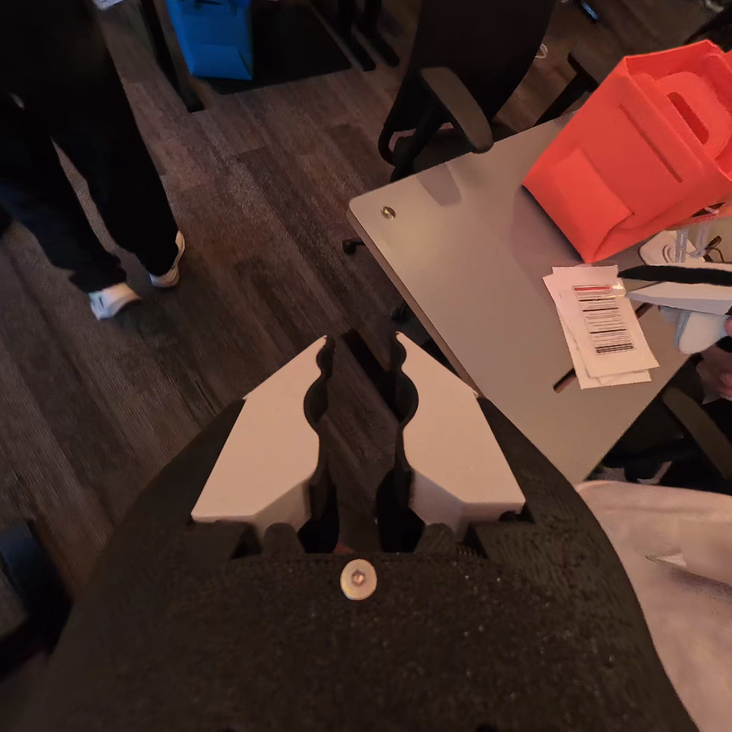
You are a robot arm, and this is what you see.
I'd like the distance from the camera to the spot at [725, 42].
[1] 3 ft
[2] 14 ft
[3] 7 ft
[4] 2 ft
[3] 7 ft
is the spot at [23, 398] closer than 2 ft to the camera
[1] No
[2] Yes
[1] No
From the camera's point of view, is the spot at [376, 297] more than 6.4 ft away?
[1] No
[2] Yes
[1] No
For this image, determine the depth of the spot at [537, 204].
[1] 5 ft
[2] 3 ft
[2] 3 ft
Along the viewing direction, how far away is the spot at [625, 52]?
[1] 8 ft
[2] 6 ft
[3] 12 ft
[1] 8 ft
